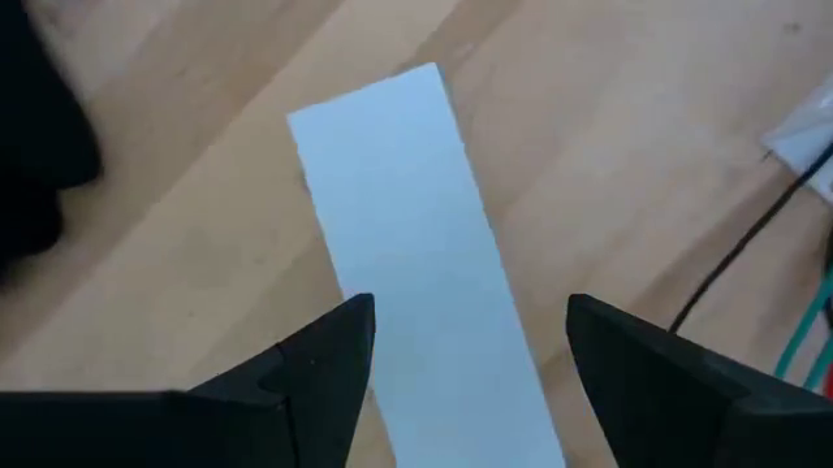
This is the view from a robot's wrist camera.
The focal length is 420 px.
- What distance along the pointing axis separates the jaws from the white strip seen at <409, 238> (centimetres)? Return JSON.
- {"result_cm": 3.0}
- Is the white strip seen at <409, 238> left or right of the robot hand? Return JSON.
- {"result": "left"}
